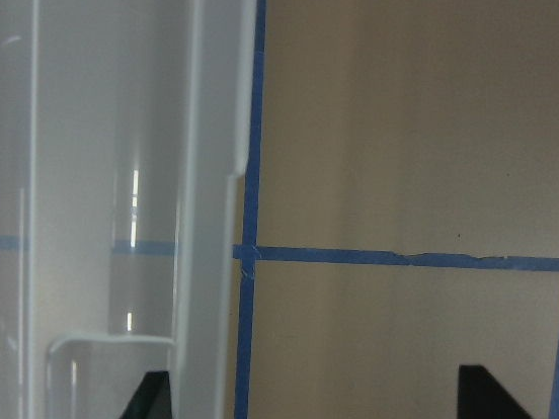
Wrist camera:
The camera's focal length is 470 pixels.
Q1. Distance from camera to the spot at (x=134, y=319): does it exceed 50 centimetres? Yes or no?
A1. no

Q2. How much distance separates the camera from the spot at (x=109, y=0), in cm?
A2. 30.7 centimetres

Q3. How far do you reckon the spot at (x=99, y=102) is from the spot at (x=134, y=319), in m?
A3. 0.152 metres

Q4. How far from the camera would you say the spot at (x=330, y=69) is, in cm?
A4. 32.0 centimetres

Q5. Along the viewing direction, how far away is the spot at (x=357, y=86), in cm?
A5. 32.3 centimetres

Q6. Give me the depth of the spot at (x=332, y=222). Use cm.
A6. 33.3 centimetres

